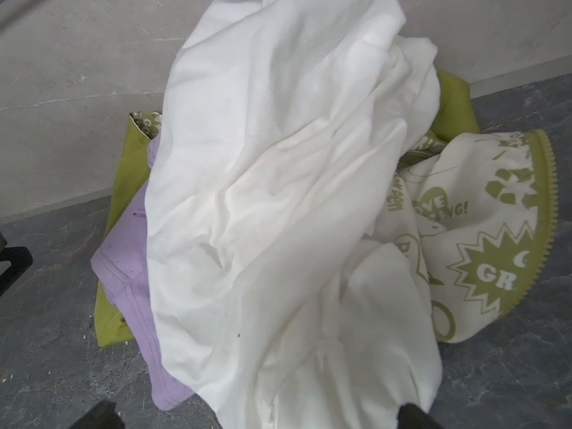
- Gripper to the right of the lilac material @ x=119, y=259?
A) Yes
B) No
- A
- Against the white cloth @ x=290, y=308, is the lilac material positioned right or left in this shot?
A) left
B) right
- A
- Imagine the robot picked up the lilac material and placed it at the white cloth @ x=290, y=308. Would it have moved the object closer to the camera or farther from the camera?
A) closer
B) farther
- A
